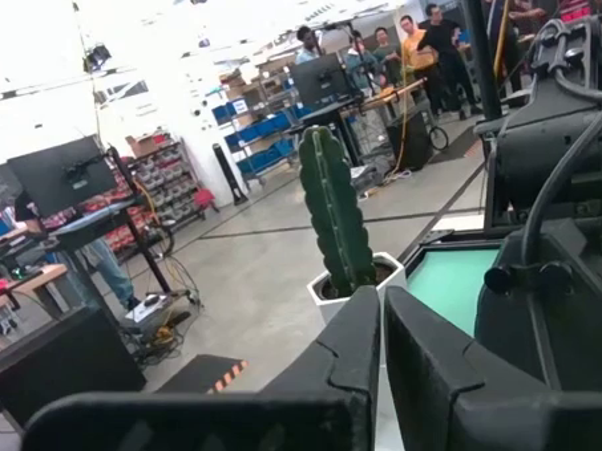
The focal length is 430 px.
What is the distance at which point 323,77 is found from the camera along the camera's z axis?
4.707 m

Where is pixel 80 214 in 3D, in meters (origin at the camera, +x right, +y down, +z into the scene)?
(-1.672, -0.085, 3.444)

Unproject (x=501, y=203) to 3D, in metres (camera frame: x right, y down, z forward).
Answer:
(0.124, -0.014, 0.256)

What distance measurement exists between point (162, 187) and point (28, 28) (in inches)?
84.08

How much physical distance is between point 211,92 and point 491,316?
606.9cm

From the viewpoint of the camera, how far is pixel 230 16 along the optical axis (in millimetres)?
5582

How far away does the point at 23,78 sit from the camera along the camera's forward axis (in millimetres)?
4762

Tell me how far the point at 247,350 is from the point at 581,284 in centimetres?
265.7

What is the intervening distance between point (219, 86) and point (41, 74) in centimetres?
197.7

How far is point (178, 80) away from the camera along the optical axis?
18.758 feet

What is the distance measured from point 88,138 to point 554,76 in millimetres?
3680

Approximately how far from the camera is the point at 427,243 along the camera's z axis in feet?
3.018

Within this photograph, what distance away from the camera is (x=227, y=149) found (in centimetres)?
602.7

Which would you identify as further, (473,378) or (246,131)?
(246,131)

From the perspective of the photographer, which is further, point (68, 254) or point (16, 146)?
point (16, 146)

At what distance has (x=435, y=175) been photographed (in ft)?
14.057

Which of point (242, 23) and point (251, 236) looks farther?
point (242, 23)

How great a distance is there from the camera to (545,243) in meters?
0.184

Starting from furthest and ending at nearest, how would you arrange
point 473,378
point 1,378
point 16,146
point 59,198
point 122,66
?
point 122,66, point 16,146, point 59,198, point 1,378, point 473,378

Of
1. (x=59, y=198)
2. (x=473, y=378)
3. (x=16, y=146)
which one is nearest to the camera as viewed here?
(x=473, y=378)

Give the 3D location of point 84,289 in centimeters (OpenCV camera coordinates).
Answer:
(-154.1, 46.3, 322.4)

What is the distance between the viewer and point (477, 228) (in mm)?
891

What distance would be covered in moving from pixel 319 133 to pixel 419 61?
16.688 ft
